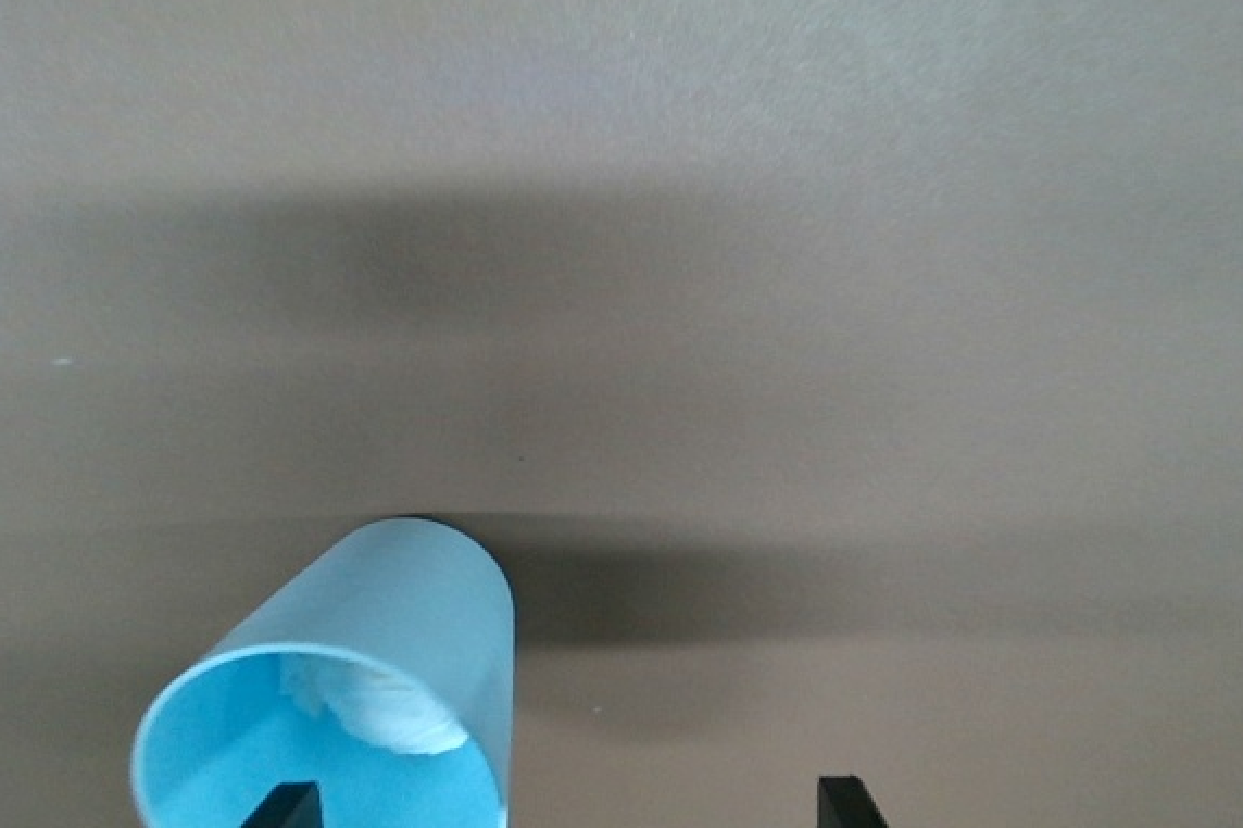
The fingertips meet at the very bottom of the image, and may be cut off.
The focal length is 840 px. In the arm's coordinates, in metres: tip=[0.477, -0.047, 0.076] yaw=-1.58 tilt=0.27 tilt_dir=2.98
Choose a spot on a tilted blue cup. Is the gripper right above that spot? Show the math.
Tilted blue cup: at (353, 720)
Where the gripper would land: (600, 580)
Gap right in the image ≈ -0.069 m
Gap up in the image ≈ -0.031 m
Image right, in the arm's axes = (cos(yaw), sin(yaw)) = (cos(-1.58), sin(-1.58)) = (-0.009, -1.000)
Image up, in the arm's axes = (-sin(yaw), cos(yaw)) = (1.000, -0.009)
Move = gap right * image right + gap up * image up = -0.069 * (-0.009, -1.000) + (-0.031) * (1.000, -0.009) = (-0.030, 0.069) m
New position = tip + move = (0.477, -0.047) + (-0.030, 0.069) = (0.447, 0.022) m
Length of the move = sqrt((-0.030)^2 + 0.069^2) = 0.075 m
Lined up (within 0.02 m)? 0.075 >= 0.02, so no
